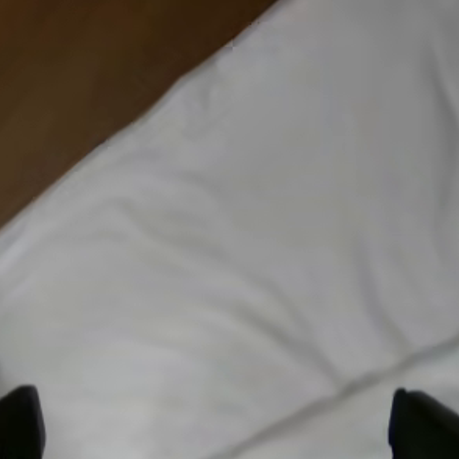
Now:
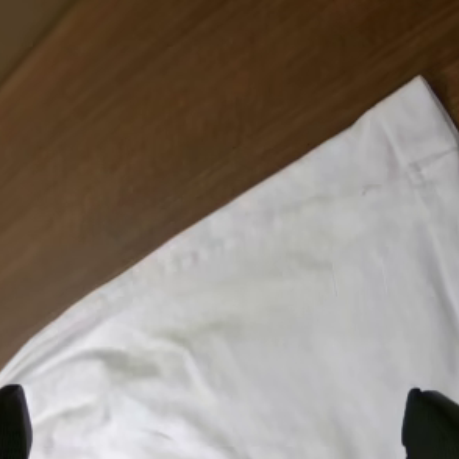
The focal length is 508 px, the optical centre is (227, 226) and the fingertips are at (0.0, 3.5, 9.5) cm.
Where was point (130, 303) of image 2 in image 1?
[146, 147]
